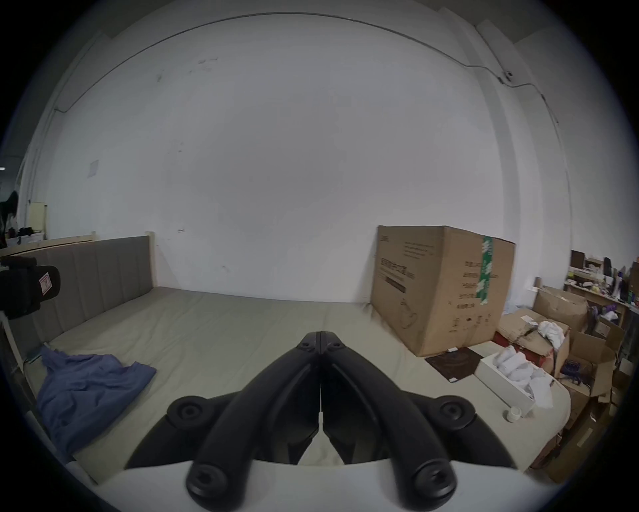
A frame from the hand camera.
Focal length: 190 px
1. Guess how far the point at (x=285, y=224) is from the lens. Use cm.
about 107.7 centimeters
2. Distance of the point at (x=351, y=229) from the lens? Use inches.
about 44.0 inches
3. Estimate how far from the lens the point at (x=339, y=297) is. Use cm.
about 116.6 centimeters
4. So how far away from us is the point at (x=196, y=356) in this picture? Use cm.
about 48.0 centimeters
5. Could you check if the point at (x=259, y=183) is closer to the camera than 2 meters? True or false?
true
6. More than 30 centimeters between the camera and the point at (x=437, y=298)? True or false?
true
